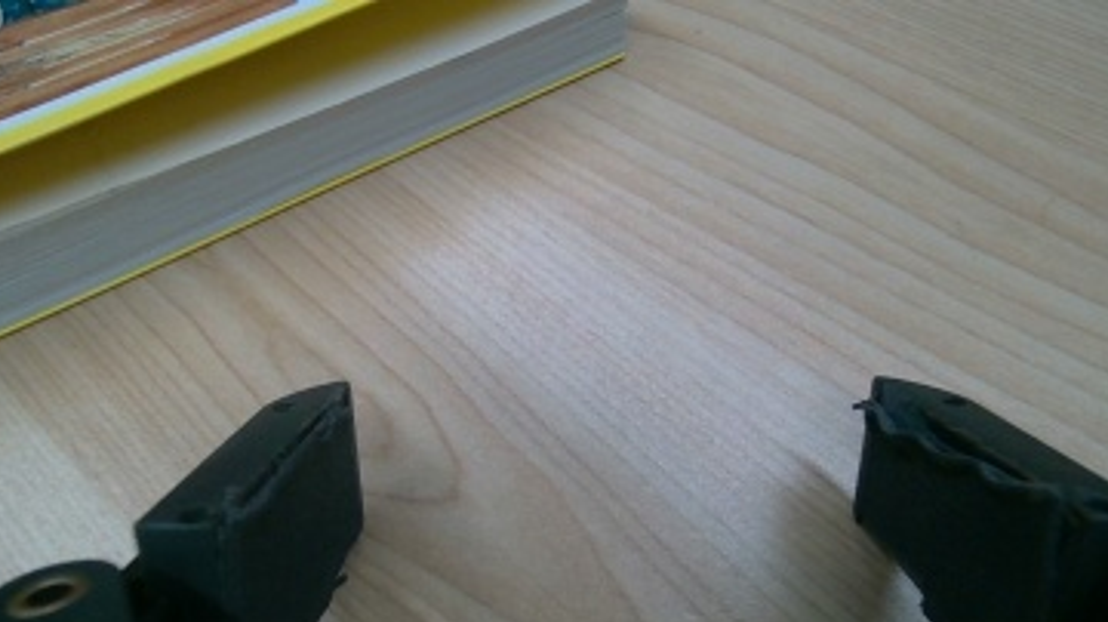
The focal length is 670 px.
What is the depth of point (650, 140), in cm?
14.3
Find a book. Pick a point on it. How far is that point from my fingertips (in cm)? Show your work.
Where the fingertips would meet: pixel (605, 420), depth ~ 11.2 cm
Book: pixel (63, 198), depth ~ 11.0 cm
Ahead = object depth - fingertip depth = 11.0 - 11.2 = -0.2 cm
Right of the fingertips ~ -9.0 cm
Down from the fingertips ~ -3.7 cm
Straight-line distance = sqrt(ahead**2 + right**2 + down**2) = sqrt((-0.2)**2 + (-9.0)**2 + (-3.7)**2) = 9.7 cm
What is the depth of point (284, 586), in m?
0.07
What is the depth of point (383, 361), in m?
0.12
